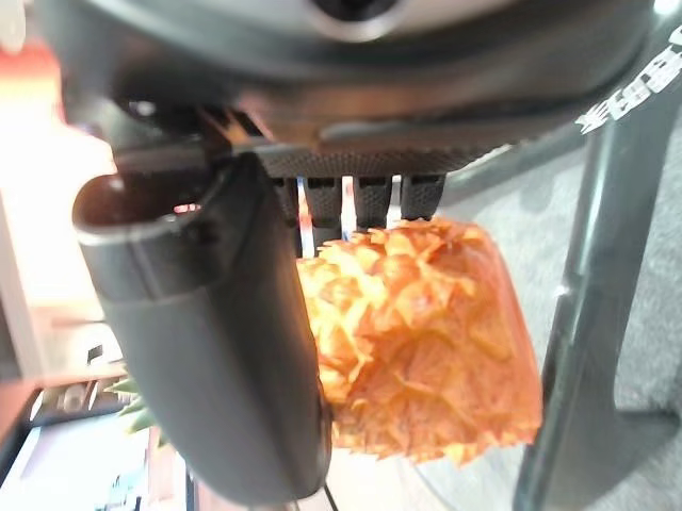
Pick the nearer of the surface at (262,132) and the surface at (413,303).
surface at (262,132)
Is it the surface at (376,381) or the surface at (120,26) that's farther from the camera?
surface at (376,381)
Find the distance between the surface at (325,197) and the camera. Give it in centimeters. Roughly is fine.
12
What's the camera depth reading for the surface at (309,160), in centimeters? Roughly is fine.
8
